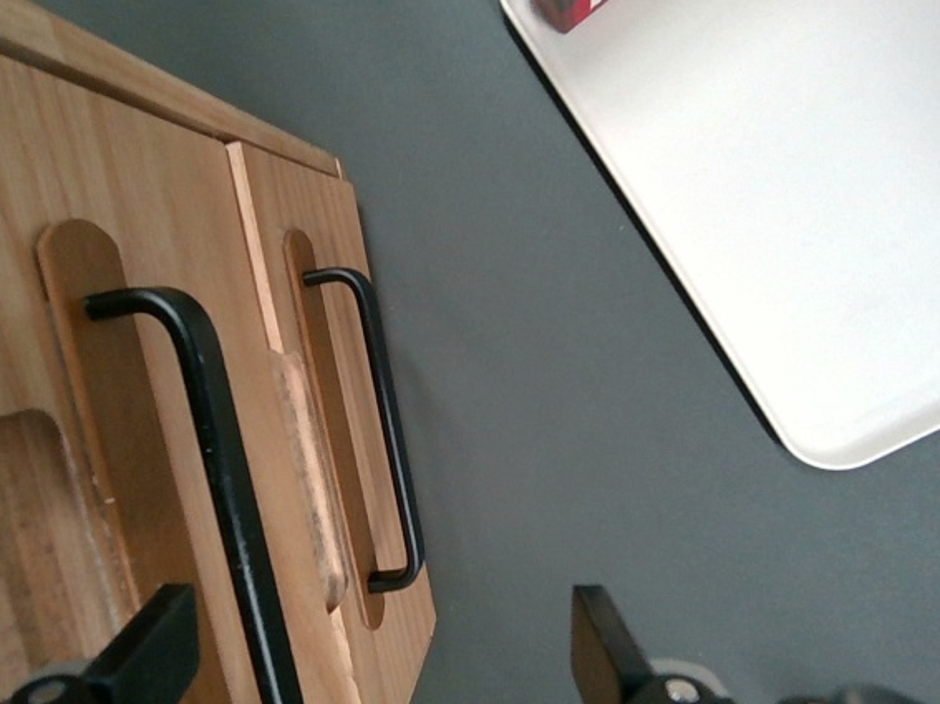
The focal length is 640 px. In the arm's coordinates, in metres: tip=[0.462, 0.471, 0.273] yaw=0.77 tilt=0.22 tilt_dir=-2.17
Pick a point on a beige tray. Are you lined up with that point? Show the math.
Beige tray: at (741, 194)
Going straight down, the gripper lands at: (498, 383)
Offset right in the image ≈ 0.145 m
Offset up in the image ≈ 0.118 m
Image right, in the arm's axes = (cos(yaw), sin(yaw)) = (cos(0.77), sin(0.77)) = (0.718, 0.696)
Image up, in the arm's axes = (-sin(yaw), cos(yaw)) = (-0.696, 0.718)
Move = offset right × image right + offset up × image up = 0.145 × (0.718, 0.696) + 0.118 × (-0.696, 0.718) = (0.022, 0.186) m
Goal = tip + move = (0.462, 0.471) + (0.022, 0.186) = (0.484, 0.657) m
Distance to move = √(0.022² + 0.186²) = 0.187 m
Lined up (within 0.02 m)? 0.187 ≥ 0.02, so no
